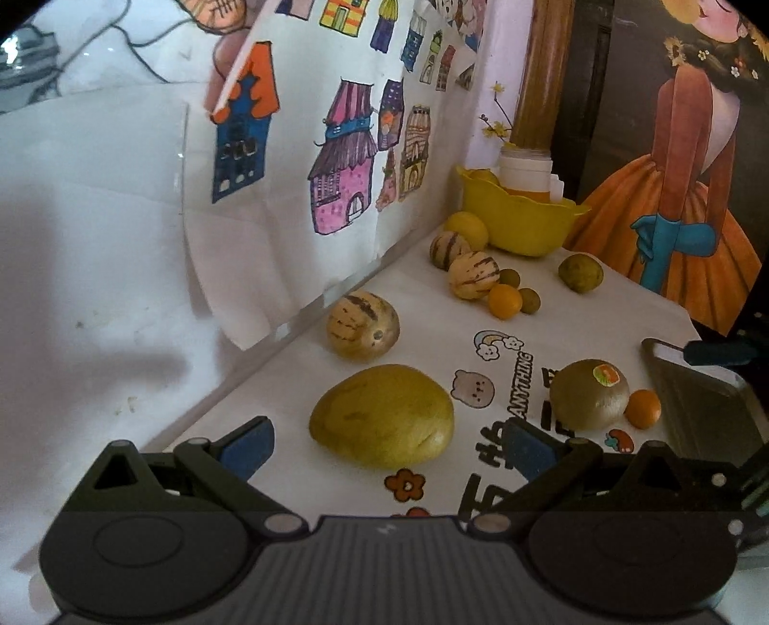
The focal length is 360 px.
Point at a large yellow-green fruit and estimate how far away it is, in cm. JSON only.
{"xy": [382, 415], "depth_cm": 15.9}
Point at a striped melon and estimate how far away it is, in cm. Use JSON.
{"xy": [362, 325], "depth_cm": 23.2}
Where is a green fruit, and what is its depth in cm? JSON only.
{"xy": [580, 273], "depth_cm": 42.0}
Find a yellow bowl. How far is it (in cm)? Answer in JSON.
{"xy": [524, 221], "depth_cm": 44.7}
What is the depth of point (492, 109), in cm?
50.9
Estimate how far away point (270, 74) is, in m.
0.134
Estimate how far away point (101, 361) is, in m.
0.117
